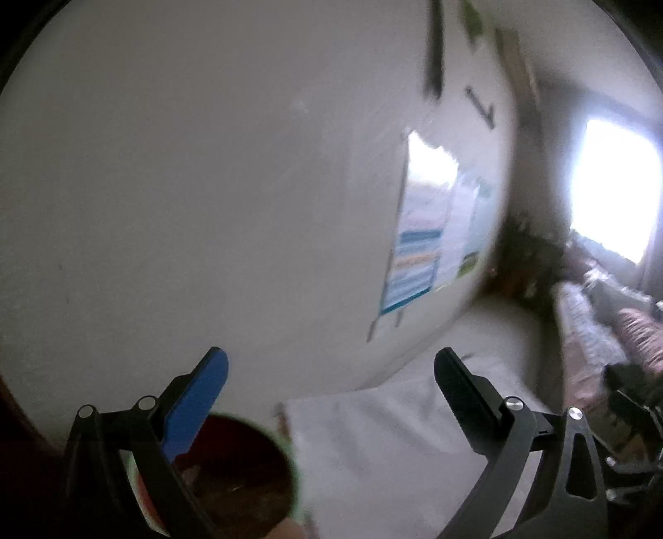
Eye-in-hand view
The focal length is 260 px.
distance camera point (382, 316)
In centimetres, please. 84.6 cm
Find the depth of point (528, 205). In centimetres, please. 194.3 cm
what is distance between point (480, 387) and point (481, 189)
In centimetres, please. 147.2 cm
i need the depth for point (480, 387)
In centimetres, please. 7.5 cm
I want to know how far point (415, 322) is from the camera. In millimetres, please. 1078 mm
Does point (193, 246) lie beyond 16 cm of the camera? Yes
